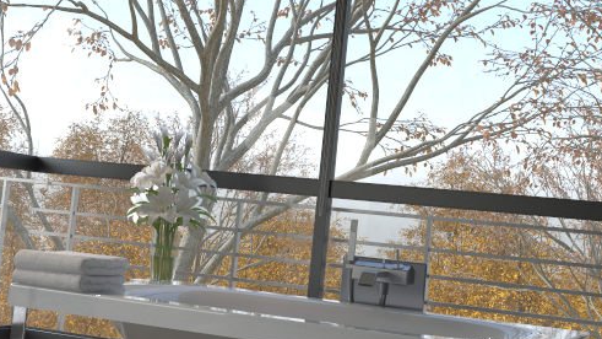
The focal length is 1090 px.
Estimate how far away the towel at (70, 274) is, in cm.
411.6
